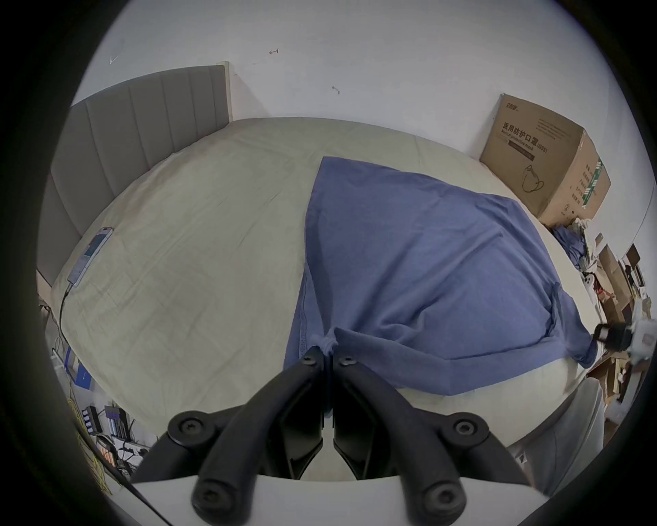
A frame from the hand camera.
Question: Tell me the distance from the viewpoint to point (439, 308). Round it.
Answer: Point (439, 308) lies at roughly 0.19 m from the camera.

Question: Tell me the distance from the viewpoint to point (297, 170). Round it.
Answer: Point (297, 170) lies at roughly 0.37 m from the camera.

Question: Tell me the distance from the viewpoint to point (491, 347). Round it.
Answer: Point (491, 347) lies at roughly 0.16 m from the camera.

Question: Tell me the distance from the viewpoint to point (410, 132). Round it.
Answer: Point (410, 132) lies at roughly 0.85 m from the camera.

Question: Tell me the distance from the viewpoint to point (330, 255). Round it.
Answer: Point (330, 255) lies at roughly 0.23 m from the camera.

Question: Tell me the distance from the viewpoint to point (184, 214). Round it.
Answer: Point (184, 214) lies at roughly 0.26 m from the camera.

